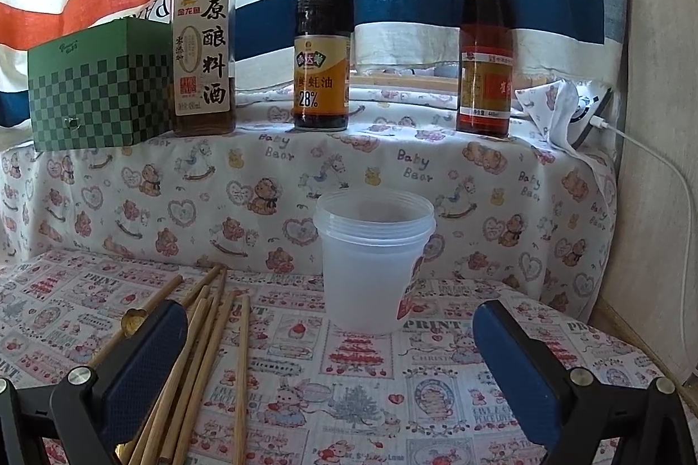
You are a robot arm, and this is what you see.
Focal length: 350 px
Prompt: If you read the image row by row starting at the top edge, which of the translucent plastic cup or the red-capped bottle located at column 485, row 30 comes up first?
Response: the red-capped bottle

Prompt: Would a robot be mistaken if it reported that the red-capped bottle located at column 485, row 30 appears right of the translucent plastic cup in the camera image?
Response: no

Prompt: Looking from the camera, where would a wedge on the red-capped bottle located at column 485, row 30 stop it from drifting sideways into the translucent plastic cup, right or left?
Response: left

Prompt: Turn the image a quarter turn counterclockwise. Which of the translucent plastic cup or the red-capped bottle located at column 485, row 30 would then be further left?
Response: the red-capped bottle

